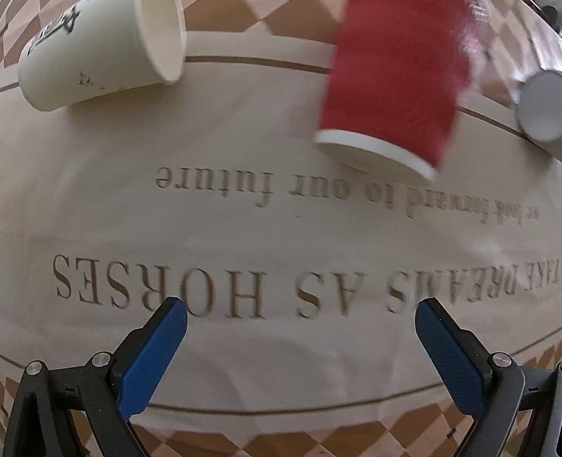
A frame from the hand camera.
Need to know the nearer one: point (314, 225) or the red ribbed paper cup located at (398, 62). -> The red ribbed paper cup located at (398, 62)
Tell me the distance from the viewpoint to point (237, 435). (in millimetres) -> 162 mm
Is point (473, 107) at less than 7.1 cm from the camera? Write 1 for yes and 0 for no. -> 0
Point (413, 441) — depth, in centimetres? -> 18.6 cm
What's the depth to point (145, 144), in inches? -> 5.7 in
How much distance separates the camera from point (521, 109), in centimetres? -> 17.4 cm
